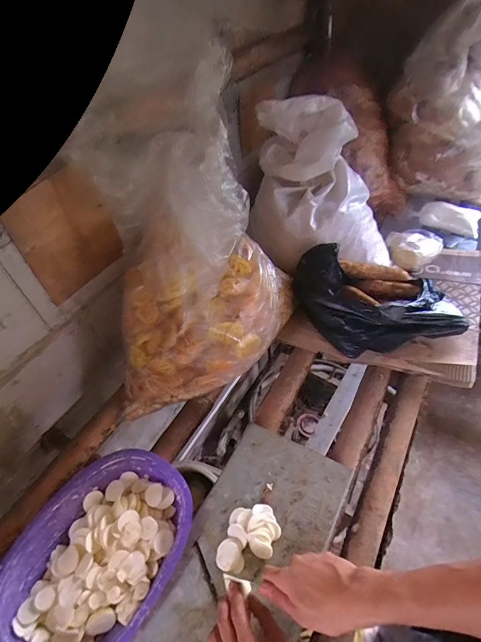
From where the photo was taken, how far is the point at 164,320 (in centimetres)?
67.7

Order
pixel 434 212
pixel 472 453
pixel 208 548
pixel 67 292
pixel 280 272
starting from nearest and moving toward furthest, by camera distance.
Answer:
pixel 208 548
pixel 67 292
pixel 280 272
pixel 434 212
pixel 472 453

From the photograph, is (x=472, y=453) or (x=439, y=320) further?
(x=472, y=453)

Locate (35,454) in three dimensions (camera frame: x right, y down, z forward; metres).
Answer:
(-0.452, 0.294, 0.760)

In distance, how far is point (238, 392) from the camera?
1.806 metres

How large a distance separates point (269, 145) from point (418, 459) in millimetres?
1400

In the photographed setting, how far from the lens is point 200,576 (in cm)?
51.6

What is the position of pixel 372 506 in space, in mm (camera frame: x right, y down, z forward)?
(214, 301, 558)

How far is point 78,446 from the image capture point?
0.715 meters

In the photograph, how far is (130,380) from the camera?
74.3 cm

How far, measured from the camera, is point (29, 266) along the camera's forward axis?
62.3 centimetres

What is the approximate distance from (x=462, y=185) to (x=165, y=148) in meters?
1.014

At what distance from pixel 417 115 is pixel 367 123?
16.5cm

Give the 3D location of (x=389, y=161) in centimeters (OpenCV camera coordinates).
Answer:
(47.0, -50.5, 108.9)

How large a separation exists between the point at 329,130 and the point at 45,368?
0.834m

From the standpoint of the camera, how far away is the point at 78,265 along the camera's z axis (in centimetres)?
71.4

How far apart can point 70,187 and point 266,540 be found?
0.669 metres

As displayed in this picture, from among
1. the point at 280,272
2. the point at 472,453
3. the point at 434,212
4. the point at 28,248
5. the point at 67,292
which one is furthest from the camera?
the point at 472,453

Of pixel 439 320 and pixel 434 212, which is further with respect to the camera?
pixel 434 212

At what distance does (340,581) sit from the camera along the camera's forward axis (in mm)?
394

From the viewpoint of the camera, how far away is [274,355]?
175.6cm

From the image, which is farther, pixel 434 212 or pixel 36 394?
pixel 434 212

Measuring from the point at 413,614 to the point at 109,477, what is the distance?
47.8cm
